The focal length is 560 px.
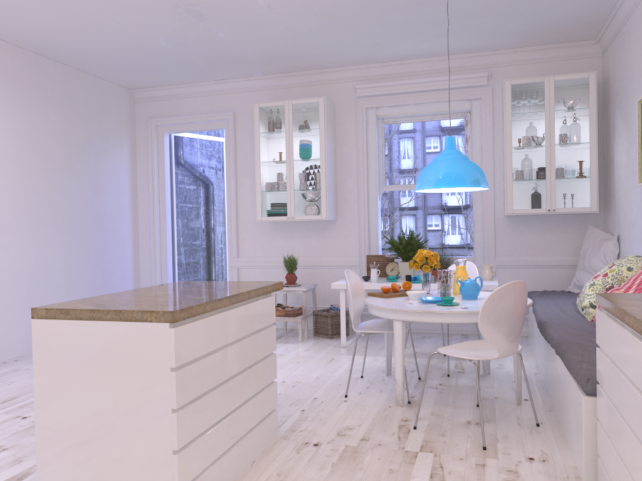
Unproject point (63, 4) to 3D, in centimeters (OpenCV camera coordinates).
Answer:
(-200, -184, 432)

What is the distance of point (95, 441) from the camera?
85.7 inches

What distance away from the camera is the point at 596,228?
5.54m

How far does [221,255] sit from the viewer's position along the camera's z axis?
7734 mm

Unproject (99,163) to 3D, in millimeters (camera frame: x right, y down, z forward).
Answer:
(-2523, -884, 6347)

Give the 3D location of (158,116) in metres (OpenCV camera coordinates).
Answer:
(-2.01, -1.55, 6.90)

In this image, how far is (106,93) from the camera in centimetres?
647

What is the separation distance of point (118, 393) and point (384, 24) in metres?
3.94

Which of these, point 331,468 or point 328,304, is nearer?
point 331,468

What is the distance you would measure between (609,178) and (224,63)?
159 inches

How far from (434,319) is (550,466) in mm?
1040

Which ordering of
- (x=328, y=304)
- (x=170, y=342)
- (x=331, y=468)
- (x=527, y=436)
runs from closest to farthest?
(x=170, y=342)
(x=331, y=468)
(x=527, y=436)
(x=328, y=304)

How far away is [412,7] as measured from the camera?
453cm

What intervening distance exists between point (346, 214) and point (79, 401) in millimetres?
4348

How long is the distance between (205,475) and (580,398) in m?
1.65

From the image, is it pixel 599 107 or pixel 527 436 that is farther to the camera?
pixel 599 107

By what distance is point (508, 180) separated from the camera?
5384 millimetres

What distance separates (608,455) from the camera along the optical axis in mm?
2130

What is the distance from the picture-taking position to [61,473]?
7.31ft

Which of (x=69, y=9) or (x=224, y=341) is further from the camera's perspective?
(x=69, y=9)

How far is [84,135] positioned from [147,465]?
4870mm

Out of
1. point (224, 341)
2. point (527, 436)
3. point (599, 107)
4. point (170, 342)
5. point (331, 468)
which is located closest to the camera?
point (170, 342)

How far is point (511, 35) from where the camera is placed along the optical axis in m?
5.25
